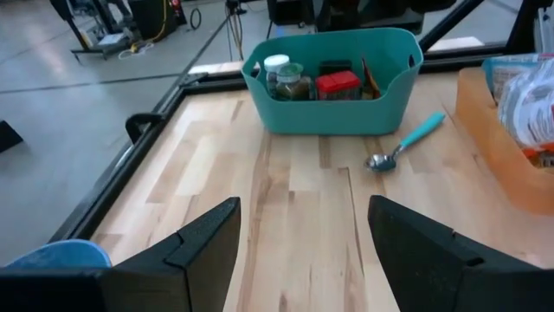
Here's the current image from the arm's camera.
Which side, right or left, should the arm veer to avoid clipping the pale blue handle at (434, 120)? Return JSON. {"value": "left"}
Which of the gripper's sides, right or left, faces the spoon at (379, 163) from the wrist camera's view? Return JSON. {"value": "right"}
